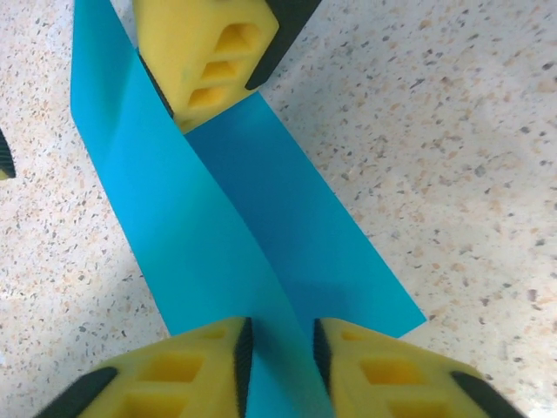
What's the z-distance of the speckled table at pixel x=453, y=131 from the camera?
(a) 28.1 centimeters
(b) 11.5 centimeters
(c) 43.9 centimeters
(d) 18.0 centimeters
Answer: (b)
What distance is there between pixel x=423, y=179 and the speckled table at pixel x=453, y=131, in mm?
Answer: 19 millimeters
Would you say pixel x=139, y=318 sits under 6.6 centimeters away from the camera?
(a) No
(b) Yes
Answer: (a)
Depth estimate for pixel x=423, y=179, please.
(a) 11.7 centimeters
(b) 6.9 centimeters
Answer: (a)
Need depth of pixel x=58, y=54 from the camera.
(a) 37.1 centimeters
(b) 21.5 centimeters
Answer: (b)
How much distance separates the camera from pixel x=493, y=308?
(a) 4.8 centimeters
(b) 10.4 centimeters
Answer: (b)
